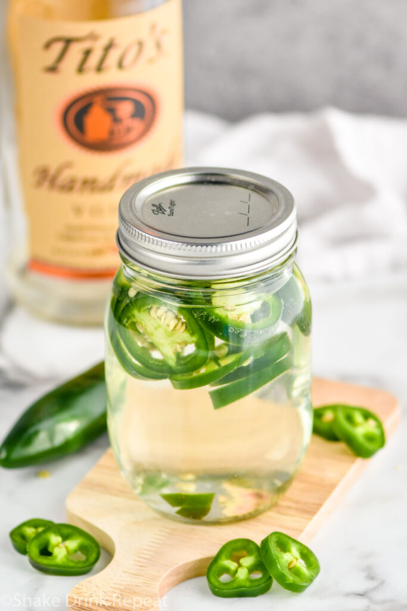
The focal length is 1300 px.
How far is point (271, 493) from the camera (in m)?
0.558
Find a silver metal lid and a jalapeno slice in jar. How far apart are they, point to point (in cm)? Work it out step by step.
Silver metal lid: at (207, 224), depth ~ 51.9 cm
Jalapeno slice in jar: at (162, 335), depth ~ 51.7 cm
Gap in the image plane ~ 4.8 cm
Depth gap = 51.9 - 51.7 = 0.2 cm
Total distance = sqrt(gap in the image plane**2 + depth gap**2) = sqrt(4.8**2 + 0.2**2) = 4.8 cm
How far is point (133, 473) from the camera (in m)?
0.560
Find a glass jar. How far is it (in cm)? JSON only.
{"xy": [208, 344], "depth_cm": 51.4}
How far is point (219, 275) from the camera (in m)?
0.503
